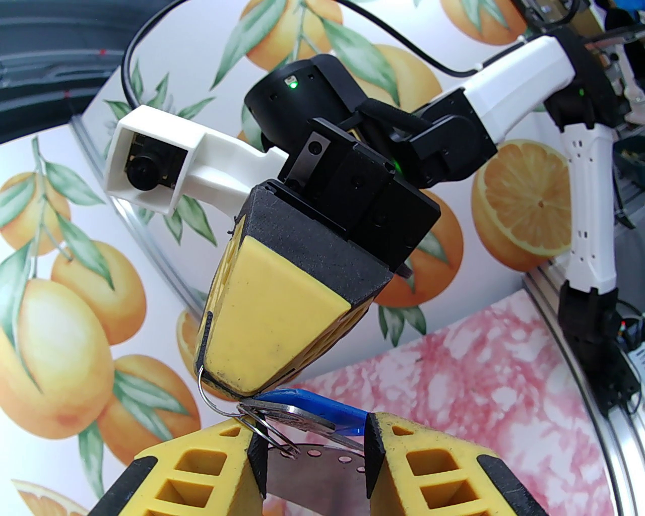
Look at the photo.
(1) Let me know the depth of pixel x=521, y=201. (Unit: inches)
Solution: 22.7 inches or so.
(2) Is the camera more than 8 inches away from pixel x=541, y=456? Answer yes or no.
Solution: yes
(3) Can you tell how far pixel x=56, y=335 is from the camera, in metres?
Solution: I'd say 0.482 metres.
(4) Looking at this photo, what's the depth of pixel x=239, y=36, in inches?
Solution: 21.8 inches or so.
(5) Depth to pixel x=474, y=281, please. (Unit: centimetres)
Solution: Estimated at 66.7 centimetres.
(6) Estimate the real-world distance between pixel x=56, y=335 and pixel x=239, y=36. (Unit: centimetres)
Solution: Estimated: 68.4 centimetres.
